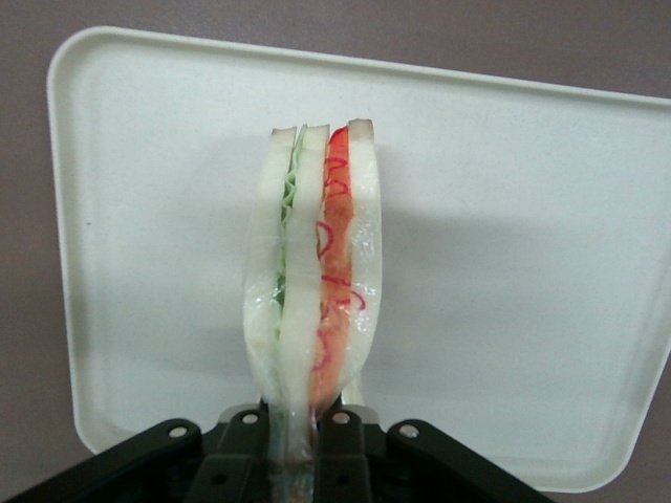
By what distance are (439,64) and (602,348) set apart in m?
0.21

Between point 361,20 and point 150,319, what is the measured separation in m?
0.21

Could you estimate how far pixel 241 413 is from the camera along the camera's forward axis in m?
0.12

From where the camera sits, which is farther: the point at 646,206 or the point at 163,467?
the point at 646,206

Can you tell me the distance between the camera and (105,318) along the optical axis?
25.4 centimetres

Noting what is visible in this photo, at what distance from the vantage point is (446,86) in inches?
8.76

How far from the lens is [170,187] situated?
0.23 metres

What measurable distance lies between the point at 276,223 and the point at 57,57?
17.1 centimetres

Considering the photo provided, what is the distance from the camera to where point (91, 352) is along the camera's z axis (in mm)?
259

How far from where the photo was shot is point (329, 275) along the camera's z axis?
128 millimetres

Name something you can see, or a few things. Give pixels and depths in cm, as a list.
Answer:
- sandwich [312,277]: 12.8 cm
- tray [504,263]: 25.2 cm

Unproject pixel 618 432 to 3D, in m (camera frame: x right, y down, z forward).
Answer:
(0.199, 0.125, 0.288)

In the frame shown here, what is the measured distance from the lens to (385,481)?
0.351 feet

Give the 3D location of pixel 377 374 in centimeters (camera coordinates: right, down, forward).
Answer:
(2.6, 7.8, 27.0)

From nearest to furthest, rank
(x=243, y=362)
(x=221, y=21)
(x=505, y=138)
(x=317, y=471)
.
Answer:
(x=317, y=471), (x=221, y=21), (x=505, y=138), (x=243, y=362)

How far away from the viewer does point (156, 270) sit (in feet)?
0.81

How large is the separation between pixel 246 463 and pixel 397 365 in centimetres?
18.9

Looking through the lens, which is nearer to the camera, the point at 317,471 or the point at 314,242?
the point at 317,471
